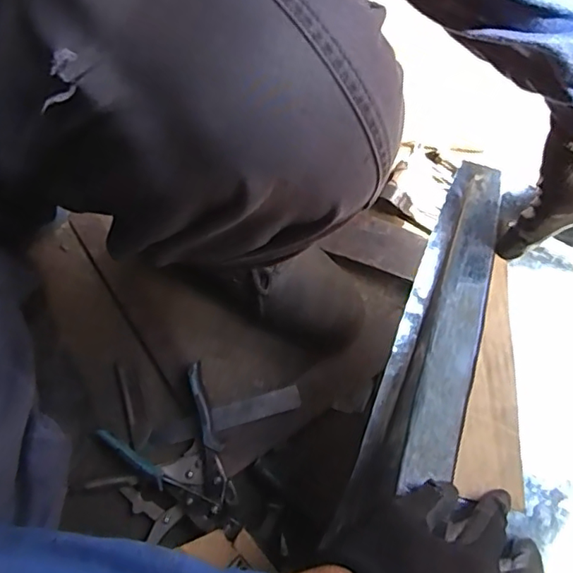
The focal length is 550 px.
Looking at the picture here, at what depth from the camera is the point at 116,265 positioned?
0.71 m

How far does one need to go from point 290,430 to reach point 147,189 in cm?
46.3

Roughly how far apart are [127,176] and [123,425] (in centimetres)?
48.2

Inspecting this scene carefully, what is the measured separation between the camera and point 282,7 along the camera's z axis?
207 millimetres

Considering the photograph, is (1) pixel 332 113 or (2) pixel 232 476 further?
(2) pixel 232 476

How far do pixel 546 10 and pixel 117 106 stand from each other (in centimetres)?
22.0

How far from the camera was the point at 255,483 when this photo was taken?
0.64 metres

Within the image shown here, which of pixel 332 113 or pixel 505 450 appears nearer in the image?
pixel 332 113

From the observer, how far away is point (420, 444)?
41.9cm

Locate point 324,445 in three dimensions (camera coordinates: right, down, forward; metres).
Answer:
(0.046, 0.190, 0.652)

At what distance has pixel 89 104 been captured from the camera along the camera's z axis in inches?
9.30

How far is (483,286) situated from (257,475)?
35.3 cm

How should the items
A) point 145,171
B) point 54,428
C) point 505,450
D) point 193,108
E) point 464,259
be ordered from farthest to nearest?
point 464,259 → point 505,450 → point 54,428 → point 145,171 → point 193,108

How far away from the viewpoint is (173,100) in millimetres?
216

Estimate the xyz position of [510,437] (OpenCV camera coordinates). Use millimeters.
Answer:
(171, 115, 416)

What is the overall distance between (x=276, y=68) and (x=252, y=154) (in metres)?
0.03

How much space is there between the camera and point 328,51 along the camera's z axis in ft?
0.69

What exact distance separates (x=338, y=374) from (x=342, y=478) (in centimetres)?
12.2

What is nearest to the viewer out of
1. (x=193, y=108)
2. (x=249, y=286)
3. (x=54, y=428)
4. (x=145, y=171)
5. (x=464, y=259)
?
(x=193, y=108)

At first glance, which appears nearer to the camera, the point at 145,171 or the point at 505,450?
the point at 145,171

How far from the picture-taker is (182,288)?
704 mm

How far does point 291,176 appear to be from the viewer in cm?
22.6

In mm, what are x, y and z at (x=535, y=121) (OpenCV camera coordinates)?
(313, -207, 685)
